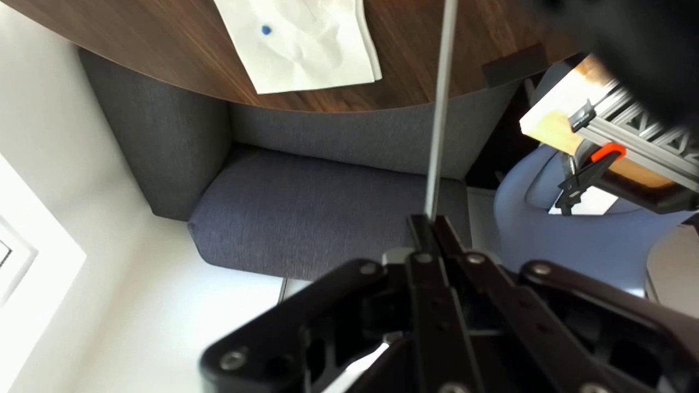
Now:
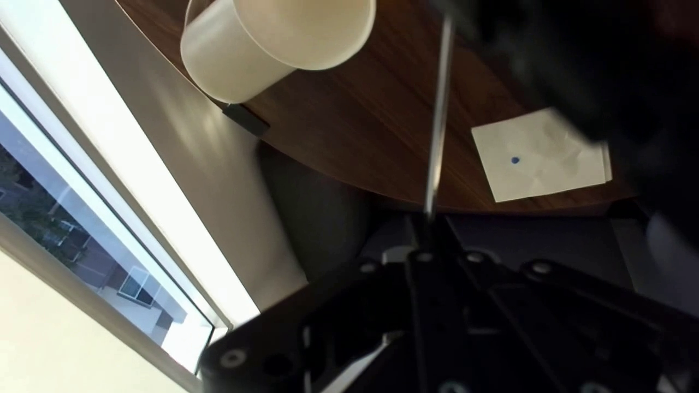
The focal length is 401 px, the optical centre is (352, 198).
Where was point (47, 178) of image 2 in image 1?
out of view
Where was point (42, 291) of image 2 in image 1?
out of view
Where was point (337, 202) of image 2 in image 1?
[177, 121]
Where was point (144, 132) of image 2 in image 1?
out of view
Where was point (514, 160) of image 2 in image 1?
[265, 30]
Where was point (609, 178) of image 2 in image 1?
[378, 75]
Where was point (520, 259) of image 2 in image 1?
[373, 210]
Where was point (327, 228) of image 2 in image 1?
[168, 152]
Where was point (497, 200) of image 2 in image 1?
[258, 90]
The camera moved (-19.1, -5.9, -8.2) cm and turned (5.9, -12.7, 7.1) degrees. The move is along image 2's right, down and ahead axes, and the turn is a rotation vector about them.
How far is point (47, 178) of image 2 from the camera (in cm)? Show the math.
Same point in image 1: out of view, so can't triangulate
Depth by eye ≈ 90.0 cm
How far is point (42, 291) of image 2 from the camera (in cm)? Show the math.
Same point in image 1: out of view, so can't triangulate
Depth by eye ≈ 67.9 cm
